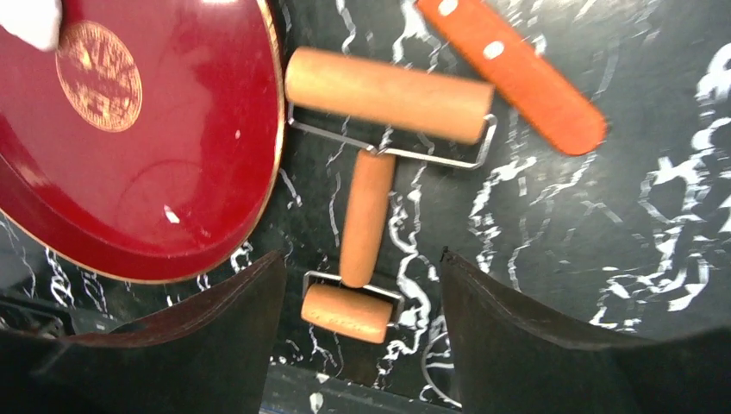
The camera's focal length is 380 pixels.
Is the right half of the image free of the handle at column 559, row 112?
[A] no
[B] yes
A
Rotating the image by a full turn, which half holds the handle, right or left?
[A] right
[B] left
A
